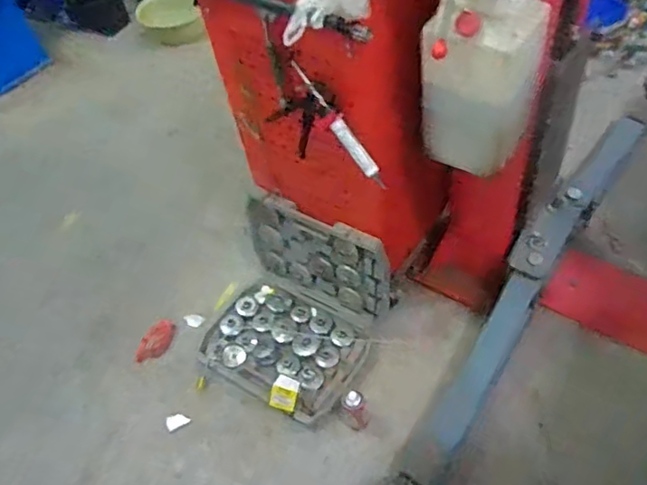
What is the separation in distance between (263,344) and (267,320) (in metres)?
0.096

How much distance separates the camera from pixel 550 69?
124.0 centimetres

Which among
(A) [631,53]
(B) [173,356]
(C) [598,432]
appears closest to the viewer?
(C) [598,432]

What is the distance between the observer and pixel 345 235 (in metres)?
1.612

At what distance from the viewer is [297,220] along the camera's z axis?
1.743 m

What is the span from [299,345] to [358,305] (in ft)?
0.733

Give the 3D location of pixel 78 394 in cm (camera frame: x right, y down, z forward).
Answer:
(-81.1, 50.4, 194.2)

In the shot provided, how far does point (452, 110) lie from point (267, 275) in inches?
37.43

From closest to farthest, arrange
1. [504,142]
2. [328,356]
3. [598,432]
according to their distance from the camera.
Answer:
[504,142], [598,432], [328,356]

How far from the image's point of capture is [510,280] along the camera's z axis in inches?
62.37

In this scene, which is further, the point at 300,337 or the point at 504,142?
the point at 300,337

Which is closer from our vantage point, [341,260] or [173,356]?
[341,260]

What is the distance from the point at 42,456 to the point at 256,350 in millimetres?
786

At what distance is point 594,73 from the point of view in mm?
2558

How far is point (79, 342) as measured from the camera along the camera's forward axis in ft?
6.617

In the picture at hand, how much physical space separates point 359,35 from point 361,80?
28.8 centimetres

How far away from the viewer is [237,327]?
1854 mm

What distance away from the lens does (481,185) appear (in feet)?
5.956

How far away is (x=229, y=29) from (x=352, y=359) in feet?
3.175

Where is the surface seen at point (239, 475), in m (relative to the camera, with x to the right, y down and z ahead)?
(-0.233, 0.646, 1.577)

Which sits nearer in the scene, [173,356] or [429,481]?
[429,481]

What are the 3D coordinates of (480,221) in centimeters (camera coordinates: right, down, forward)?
(50.5, -6.9, 183.7)

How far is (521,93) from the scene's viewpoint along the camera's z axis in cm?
114.3
